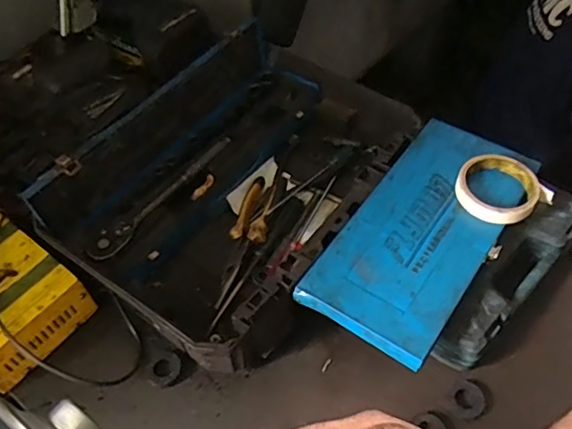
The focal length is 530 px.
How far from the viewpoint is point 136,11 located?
907 mm

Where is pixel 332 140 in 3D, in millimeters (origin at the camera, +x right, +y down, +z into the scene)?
(70, -112, 800)

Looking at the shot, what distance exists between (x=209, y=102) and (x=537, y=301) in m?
0.518

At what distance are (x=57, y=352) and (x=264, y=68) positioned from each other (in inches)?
19.79

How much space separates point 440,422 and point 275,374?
0.592 feet

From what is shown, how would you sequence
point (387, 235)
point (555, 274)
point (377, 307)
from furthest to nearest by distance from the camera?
1. point (555, 274)
2. point (387, 235)
3. point (377, 307)

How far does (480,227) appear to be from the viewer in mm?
610

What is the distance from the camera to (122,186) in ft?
2.232

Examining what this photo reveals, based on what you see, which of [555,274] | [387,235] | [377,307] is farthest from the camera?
[555,274]

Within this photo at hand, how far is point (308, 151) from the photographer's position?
79.7 centimetres

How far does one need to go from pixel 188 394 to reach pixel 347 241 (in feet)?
0.804

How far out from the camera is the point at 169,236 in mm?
690

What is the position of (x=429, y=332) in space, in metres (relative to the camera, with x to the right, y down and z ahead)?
(0.143, 0.118, 0.530)

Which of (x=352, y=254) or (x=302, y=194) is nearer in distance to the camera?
(x=352, y=254)

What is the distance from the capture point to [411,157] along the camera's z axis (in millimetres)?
682

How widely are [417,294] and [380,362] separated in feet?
0.326

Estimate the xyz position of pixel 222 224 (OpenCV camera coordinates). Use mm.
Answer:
(-86, 14, 721)

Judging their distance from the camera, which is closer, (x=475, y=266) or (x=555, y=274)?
(x=475, y=266)

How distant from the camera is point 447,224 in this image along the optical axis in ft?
2.015

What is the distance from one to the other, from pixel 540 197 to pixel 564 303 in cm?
13.6

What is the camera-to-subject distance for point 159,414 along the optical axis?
0.571 meters

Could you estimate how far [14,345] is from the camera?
22.19 inches
